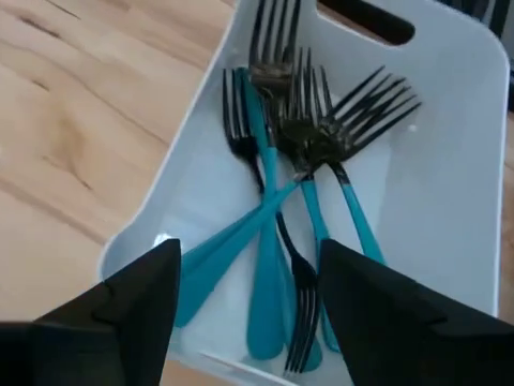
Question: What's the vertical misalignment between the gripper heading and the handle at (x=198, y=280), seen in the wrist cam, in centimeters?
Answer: down by 5.2cm

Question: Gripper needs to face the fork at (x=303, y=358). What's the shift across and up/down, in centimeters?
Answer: right by 3.2cm, down by 8.8cm

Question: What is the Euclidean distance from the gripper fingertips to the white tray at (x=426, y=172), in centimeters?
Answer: 13.5cm

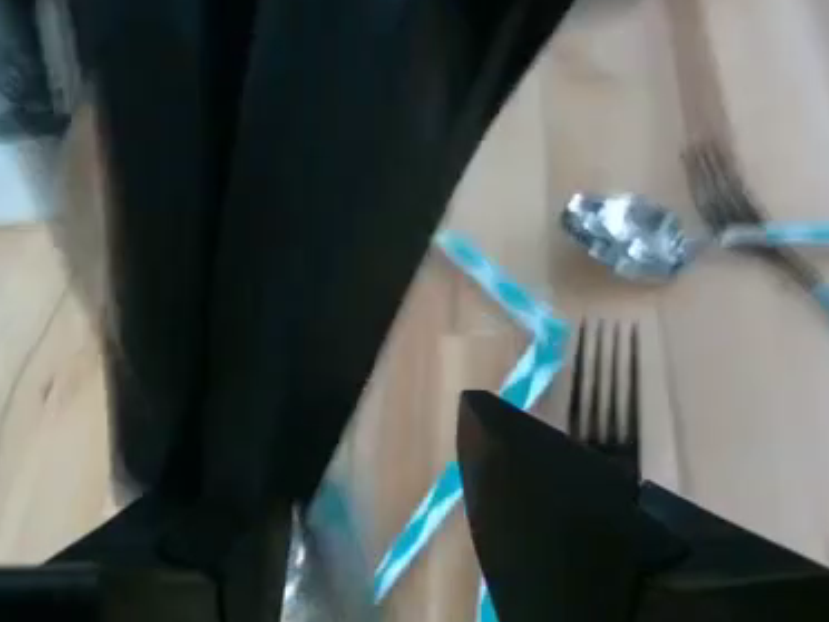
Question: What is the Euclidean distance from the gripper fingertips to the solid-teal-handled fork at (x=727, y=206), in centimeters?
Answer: 27.4cm

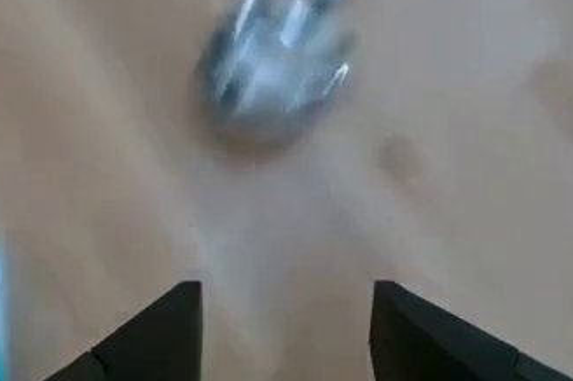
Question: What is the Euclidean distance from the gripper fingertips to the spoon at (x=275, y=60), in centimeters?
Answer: 8.4cm

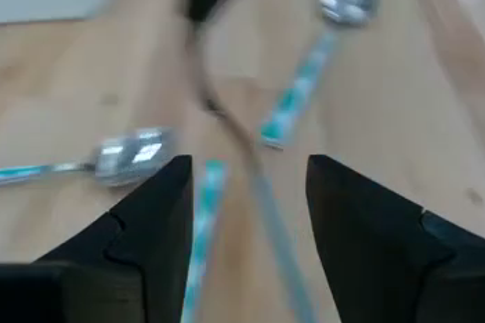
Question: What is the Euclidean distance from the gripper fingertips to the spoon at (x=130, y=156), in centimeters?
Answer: 16.4cm

